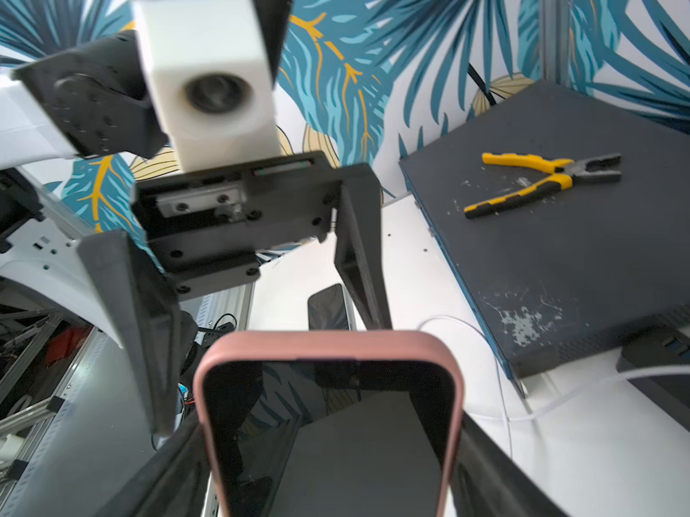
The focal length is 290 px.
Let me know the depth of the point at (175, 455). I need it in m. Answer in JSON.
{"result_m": 0.071}
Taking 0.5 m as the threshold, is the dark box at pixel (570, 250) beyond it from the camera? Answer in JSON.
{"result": false}
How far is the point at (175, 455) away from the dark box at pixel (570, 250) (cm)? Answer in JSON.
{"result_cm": 39.7}
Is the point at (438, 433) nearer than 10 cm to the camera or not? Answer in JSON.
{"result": true}
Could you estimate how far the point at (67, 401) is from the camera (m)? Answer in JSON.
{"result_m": 0.662}
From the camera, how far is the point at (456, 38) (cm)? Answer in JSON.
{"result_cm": 52.2}
